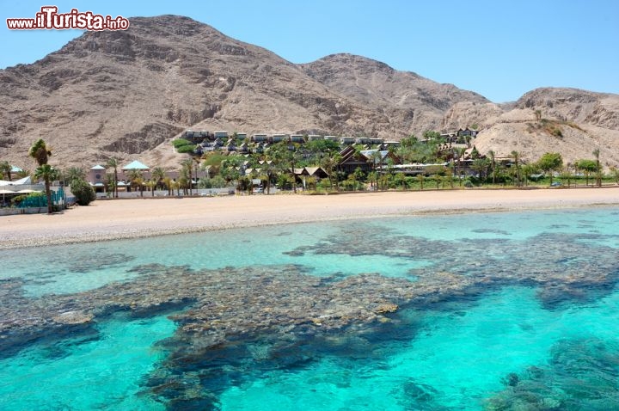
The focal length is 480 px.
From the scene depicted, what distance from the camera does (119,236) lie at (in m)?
28.3

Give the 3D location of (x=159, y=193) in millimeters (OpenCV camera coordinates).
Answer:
(-24257, -2016, 77062)

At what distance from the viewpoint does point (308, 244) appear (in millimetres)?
24625

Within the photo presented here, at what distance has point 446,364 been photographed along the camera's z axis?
972 cm

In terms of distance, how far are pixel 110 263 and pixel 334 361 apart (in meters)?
14.2

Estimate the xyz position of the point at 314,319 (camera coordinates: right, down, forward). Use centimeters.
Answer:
(12, 287, 1201)

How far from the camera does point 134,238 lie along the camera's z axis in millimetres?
28062

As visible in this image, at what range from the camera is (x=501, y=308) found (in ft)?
42.2

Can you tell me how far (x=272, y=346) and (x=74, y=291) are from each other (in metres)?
8.86

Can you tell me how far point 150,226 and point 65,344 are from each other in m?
21.6

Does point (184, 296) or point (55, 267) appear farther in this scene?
point (55, 267)

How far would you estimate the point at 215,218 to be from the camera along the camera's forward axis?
1407 inches

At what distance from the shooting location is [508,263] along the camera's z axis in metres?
18.5

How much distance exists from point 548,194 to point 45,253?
49856mm

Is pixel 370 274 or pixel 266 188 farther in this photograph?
pixel 266 188

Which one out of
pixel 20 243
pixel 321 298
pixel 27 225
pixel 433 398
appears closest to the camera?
pixel 433 398

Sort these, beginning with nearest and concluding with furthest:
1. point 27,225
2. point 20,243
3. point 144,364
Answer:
point 144,364, point 20,243, point 27,225

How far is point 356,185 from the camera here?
71250 millimetres

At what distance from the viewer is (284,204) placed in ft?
159

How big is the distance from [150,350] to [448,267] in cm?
1141

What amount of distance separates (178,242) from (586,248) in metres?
20.4

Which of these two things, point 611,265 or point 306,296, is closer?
point 306,296

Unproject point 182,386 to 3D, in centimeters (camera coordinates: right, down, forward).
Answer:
(-231, 330, 869)
